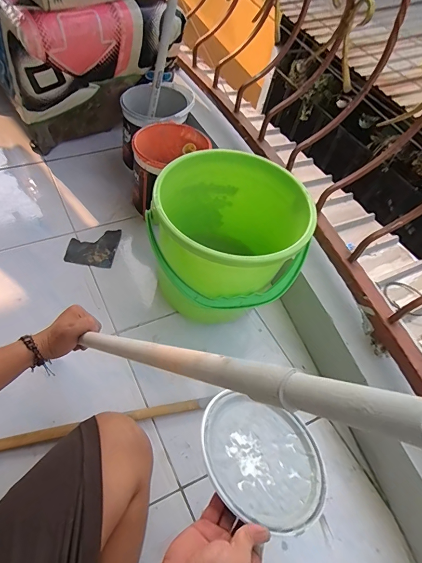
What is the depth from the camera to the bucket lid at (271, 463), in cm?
45.5
